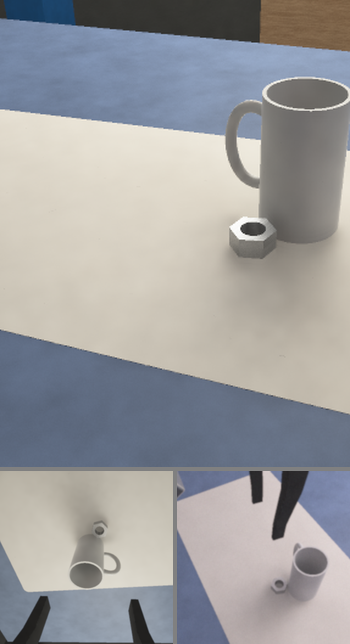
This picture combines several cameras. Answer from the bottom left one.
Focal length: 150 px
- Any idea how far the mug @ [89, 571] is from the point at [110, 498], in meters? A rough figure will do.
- 0.16 m
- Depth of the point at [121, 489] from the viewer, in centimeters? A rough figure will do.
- 29 cm
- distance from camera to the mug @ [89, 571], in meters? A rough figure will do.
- 0.33 m
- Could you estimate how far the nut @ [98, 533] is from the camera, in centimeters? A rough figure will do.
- 34 cm
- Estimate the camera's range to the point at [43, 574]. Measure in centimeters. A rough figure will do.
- 43 cm
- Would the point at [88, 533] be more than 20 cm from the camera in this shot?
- yes
